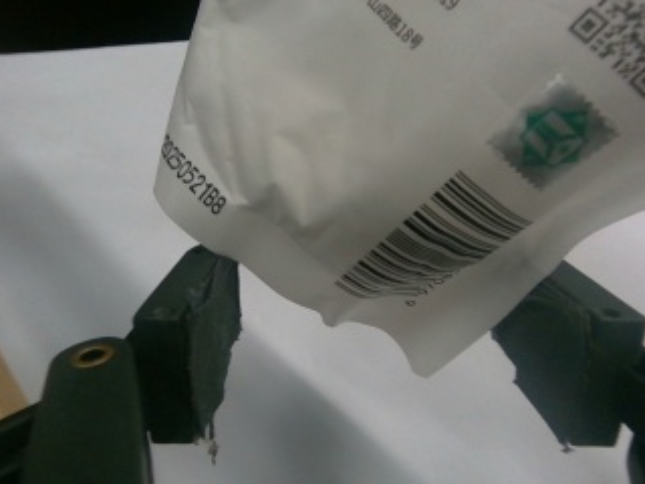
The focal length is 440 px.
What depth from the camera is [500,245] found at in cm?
6.8

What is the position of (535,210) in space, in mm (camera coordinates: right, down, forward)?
(31, -5, 63)

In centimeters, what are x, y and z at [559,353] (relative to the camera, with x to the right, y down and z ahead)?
(4.1, 1.9, 7.5)

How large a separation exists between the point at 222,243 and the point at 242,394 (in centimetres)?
7.3

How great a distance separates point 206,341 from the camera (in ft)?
0.255

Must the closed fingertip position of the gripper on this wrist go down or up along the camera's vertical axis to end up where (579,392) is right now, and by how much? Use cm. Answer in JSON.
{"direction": "down", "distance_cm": 1.8}

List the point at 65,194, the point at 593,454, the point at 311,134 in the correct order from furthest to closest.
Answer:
the point at 65,194, the point at 593,454, the point at 311,134

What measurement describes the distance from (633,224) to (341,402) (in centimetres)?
22.5

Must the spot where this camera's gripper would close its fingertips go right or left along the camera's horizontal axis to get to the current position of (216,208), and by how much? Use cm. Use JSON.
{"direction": "left", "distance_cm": 2.9}

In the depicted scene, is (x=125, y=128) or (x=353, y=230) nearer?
(x=353, y=230)

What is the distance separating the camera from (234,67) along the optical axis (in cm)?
7.3

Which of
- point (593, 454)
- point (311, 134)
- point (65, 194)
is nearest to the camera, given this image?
point (311, 134)

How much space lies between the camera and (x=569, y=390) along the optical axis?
74mm

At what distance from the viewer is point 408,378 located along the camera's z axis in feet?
0.498

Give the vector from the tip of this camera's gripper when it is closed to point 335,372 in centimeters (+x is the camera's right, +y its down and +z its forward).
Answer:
(-0.5, 3.8, 3.7)

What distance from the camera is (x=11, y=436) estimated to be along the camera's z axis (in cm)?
6.1

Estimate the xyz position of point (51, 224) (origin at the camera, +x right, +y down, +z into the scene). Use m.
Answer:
(-0.111, -0.007, 0.180)

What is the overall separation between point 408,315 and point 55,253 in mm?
148

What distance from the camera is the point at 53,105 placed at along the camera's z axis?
255 mm

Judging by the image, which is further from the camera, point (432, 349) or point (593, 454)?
point (593, 454)

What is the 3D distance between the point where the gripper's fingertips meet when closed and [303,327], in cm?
5.7

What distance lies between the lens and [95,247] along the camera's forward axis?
0.574 feet

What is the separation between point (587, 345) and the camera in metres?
0.069

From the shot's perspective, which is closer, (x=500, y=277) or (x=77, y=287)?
(x=500, y=277)

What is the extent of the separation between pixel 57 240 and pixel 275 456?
0.398 feet

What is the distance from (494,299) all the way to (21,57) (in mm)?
350

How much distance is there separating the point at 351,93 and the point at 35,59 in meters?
0.325
